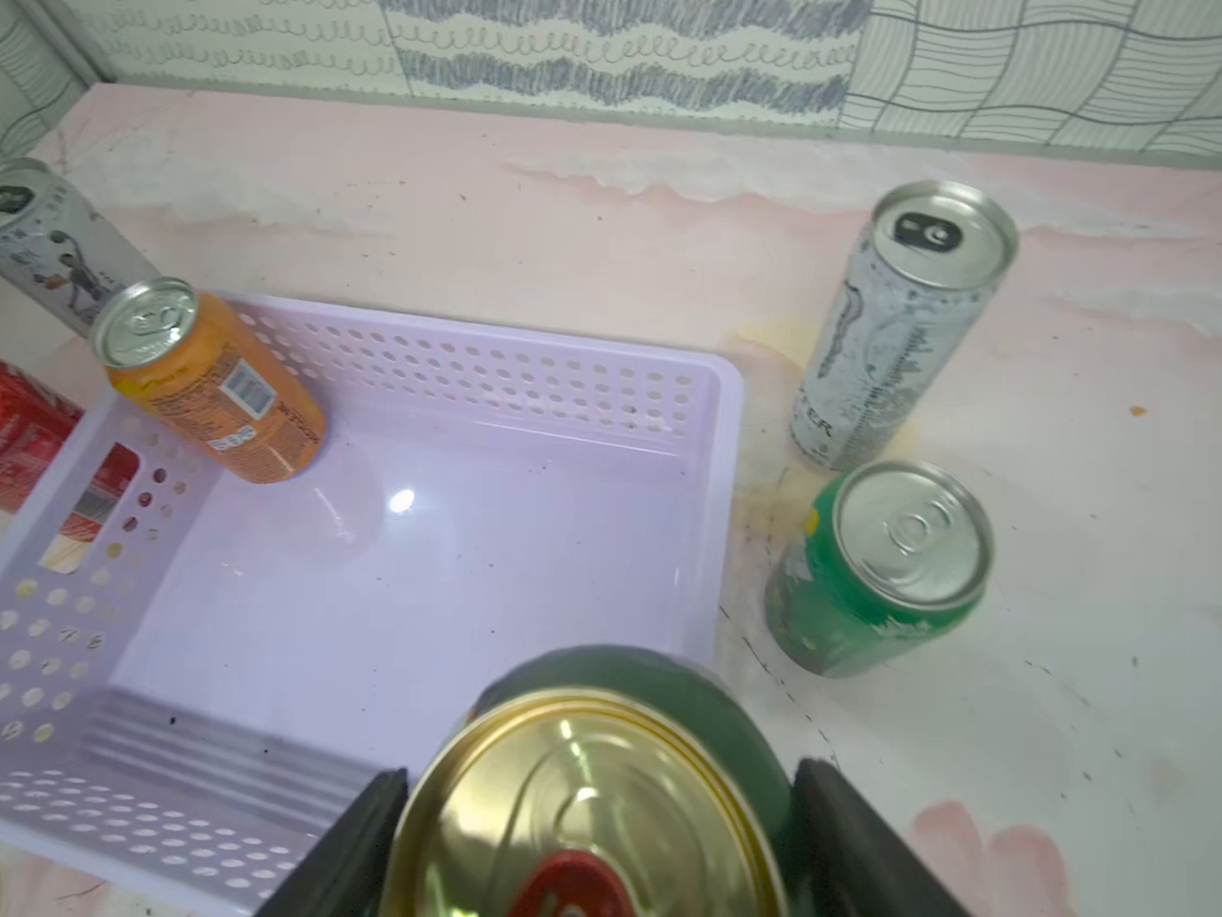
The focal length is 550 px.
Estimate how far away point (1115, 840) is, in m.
0.249
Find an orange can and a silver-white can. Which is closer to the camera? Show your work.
Orange can: pixel (187, 362), depth ≈ 27.1 cm
Silver-white can: pixel (938, 239), depth ≈ 21.6 cm
Compare the depths: 21.6 < 27.1
Answer: silver-white can
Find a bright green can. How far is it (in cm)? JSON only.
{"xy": [878, 582], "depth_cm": 19.4}
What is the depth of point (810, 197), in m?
0.435
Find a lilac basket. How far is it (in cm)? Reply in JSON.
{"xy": [148, 715], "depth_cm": 30.7}
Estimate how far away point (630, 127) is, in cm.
49.0
